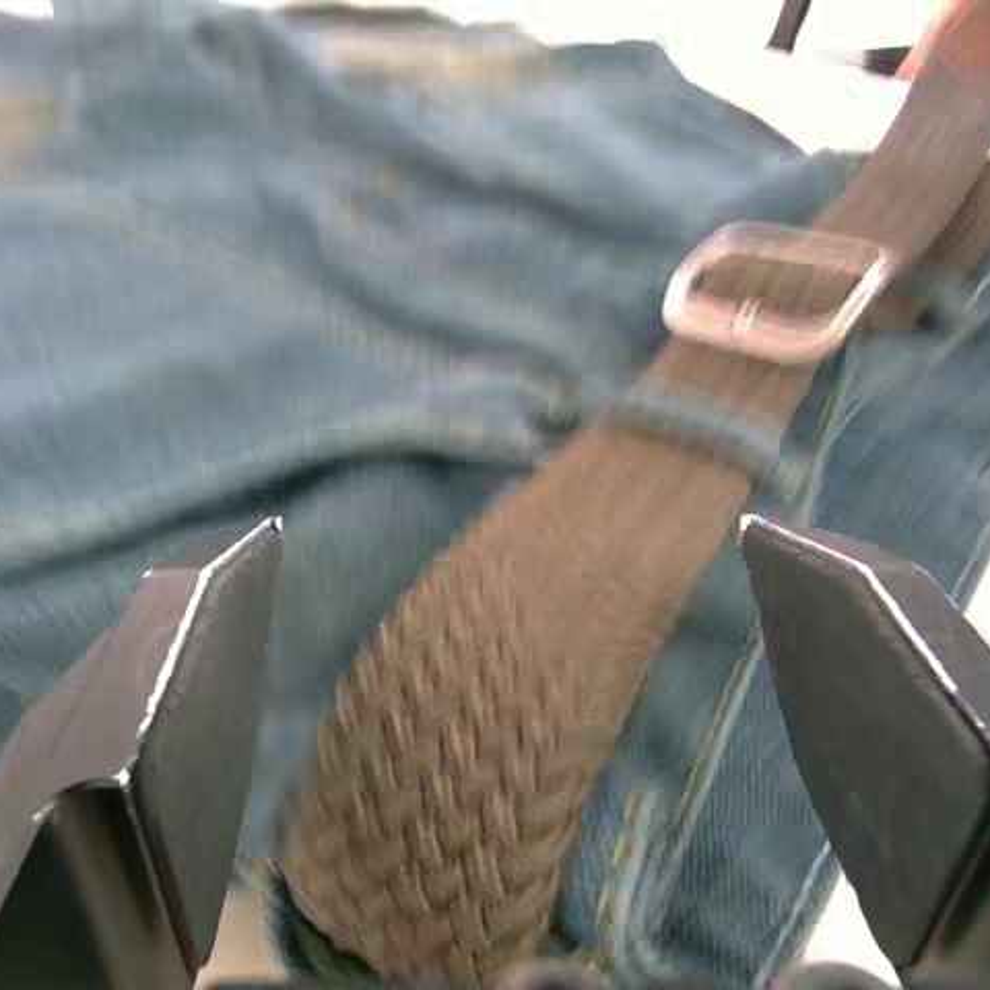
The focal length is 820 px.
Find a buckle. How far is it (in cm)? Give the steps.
Location: (731, 324)
Edge pixels: (674, 276), (867, 309)
Apparent span = √((867 − 674)² + (309 − 276)²) = 196 px
Real span ≈ 4.2 cm
Depth = focal length × real span ÷ apparent span = 820 × 4.2 ÷ 196 = 17.6 cm
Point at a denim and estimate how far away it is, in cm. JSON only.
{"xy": [314, 269], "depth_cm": 21.7}
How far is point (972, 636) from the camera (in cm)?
7.1
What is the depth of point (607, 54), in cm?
41.1
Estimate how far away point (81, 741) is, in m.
0.063
